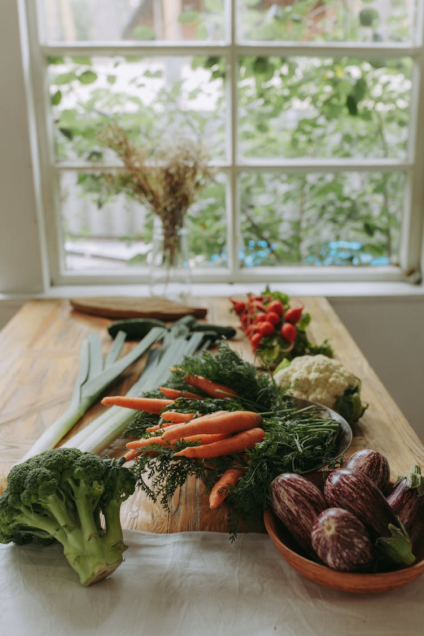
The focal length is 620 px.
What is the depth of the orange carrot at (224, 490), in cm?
97.5
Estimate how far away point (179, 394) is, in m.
1.25
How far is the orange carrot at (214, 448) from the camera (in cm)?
102.6
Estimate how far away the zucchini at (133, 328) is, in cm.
188.8
